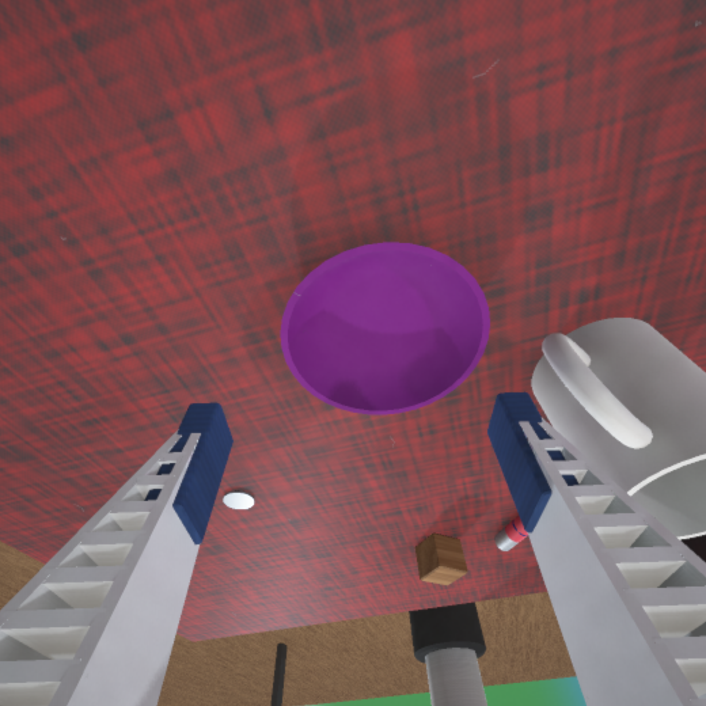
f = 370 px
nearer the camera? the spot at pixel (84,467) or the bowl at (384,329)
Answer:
The bowl at (384,329)
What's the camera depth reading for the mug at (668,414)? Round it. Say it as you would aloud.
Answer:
Thirteen centimetres
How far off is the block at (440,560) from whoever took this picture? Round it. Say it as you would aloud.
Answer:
Twenty-nine centimetres
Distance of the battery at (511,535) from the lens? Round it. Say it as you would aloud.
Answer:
Twenty-nine centimetres
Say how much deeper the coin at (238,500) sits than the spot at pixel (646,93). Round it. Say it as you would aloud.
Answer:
Fourteen centimetres
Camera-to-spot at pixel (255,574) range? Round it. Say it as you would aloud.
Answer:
Thirty-five centimetres
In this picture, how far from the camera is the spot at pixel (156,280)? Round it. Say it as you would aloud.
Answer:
Sixteen centimetres
